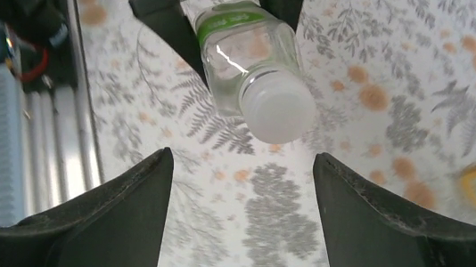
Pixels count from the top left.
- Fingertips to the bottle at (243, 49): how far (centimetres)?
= 6.4
